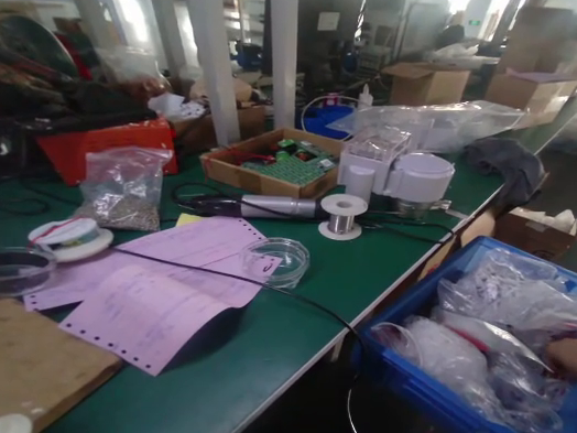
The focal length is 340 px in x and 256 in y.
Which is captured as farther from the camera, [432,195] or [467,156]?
[467,156]

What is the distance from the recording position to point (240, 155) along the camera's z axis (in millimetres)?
613

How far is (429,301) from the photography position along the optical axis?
0.56 metres

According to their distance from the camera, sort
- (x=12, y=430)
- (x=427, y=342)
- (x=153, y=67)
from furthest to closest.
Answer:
(x=153, y=67)
(x=427, y=342)
(x=12, y=430)

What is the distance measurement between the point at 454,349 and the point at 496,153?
1.534 ft

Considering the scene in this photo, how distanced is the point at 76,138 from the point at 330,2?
82.6cm

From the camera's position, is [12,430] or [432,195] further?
[432,195]

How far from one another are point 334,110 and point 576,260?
1.85 metres

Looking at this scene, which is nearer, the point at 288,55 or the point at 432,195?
the point at 432,195

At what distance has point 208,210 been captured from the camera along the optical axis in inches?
18.63

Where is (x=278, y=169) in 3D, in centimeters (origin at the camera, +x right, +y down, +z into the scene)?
(-1.2, -10.2, 59.4)

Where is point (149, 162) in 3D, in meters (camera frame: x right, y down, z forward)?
(-0.193, -0.098, 0.532)

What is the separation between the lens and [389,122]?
66.5cm

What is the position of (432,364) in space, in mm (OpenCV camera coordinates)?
(194, 264, 422)

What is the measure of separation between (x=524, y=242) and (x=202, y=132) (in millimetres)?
1459

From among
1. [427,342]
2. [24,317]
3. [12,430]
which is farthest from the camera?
[427,342]

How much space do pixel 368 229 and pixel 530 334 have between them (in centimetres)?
34.7

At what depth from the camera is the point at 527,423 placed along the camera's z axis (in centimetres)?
34.1

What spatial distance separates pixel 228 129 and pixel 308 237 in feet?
1.03

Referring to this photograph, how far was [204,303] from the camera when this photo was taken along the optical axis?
29.4cm

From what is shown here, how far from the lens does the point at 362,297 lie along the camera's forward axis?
0.38 meters

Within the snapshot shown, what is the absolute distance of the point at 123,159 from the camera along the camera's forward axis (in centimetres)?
55.2

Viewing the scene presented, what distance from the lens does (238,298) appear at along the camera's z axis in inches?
13.96
